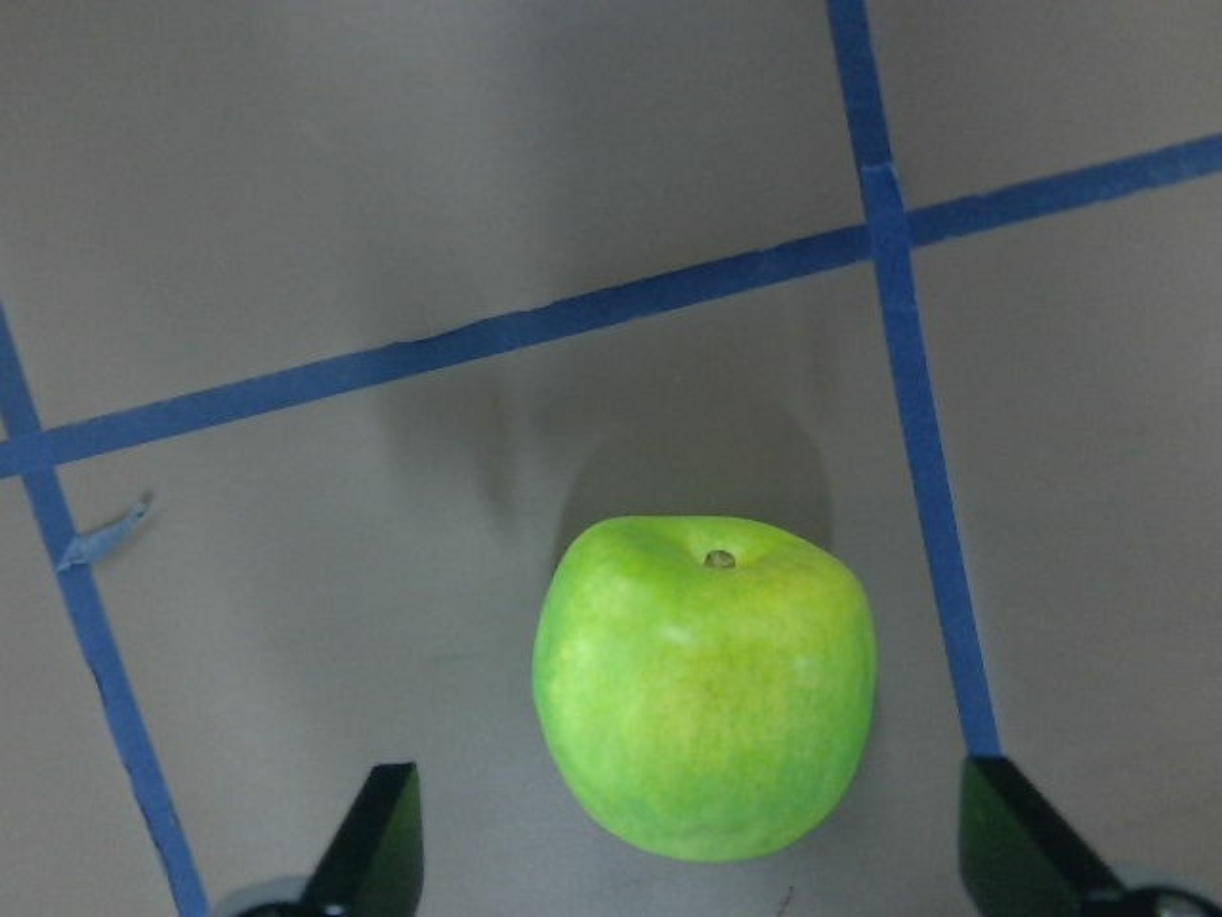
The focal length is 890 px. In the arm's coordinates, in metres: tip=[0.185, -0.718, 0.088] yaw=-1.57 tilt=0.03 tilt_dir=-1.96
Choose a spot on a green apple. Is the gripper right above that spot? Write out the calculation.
Green apple: at (703, 682)
Going straight down, the gripper lands at: (674, 729)
Error right in the picture ≈ 0.006 m
Error up in the picture ≈ 0.010 m
Picture right, in the arm's axes = (cos(yaw), sin(yaw)) = (cos(-1.57), sin(-1.57)) = (0.001, -1.000)
Picture up, in the arm's axes = (-sin(yaw), cos(yaw)) = (1.000, 0.001)
Move = error right · picture right + error up · picture up = 0.006 · (0.001, -1.000) + 0.010 · (1.000, 0.001) = (0.010, -0.006) m
Target = tip + move = (0.185, -0.718) + (0.010, -0.006) = (0.195, -0.724) m
Length of the move = √(0.010² + (-0.006)²) = 0.012 m
Lined up (within 0.02 m)? 0.012 < 0.02, so yes
